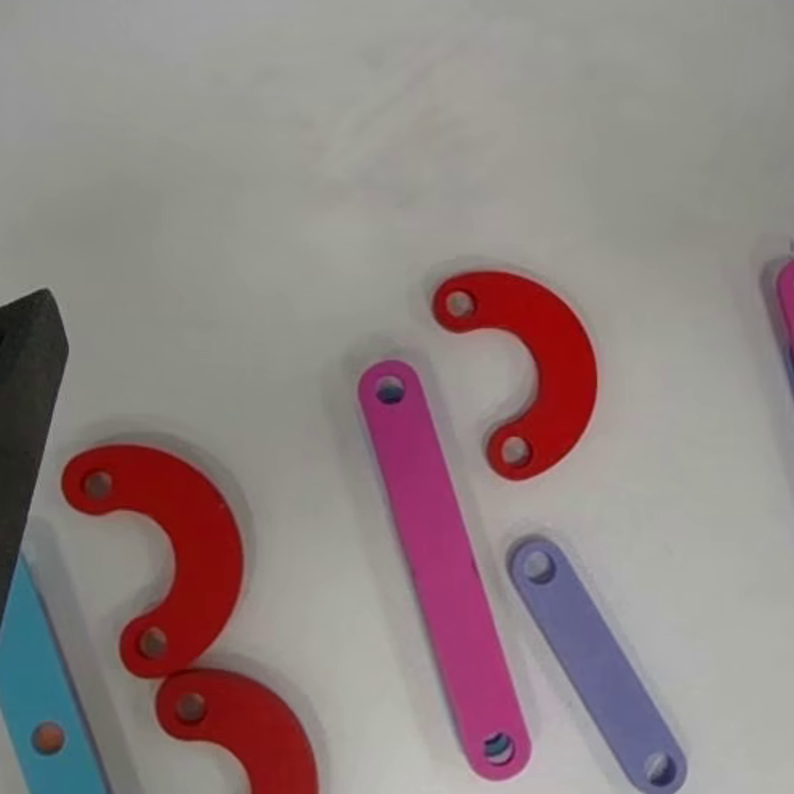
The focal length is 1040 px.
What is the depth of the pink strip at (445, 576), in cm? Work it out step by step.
Physical size: about 13.2 cm
Edge pixels: (382, 361), (505, 779)
Apparent size = sqrt((505 - 382)^2 + (779 - 361)^2) = 436 px
Depth = focal length * physical size / apparent size = 1040 * 13.2 / 436 = 31.5 cm
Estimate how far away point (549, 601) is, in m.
0.321
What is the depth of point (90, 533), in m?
0.317
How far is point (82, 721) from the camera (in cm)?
30.2
